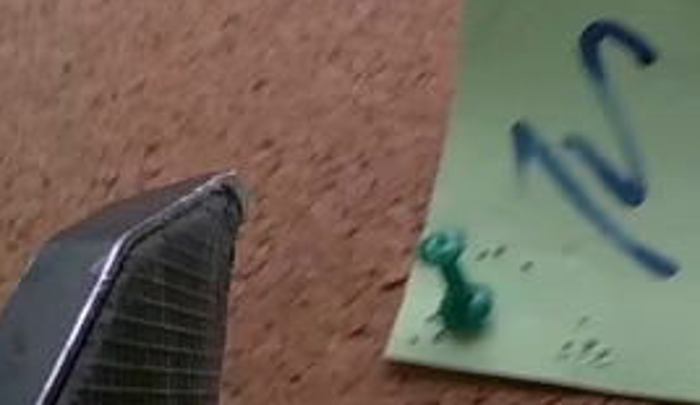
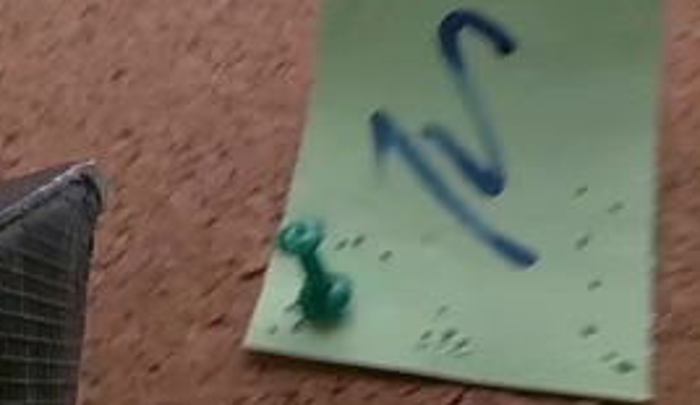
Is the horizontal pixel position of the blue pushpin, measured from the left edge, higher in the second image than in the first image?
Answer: no
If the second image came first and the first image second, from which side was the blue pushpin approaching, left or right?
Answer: left
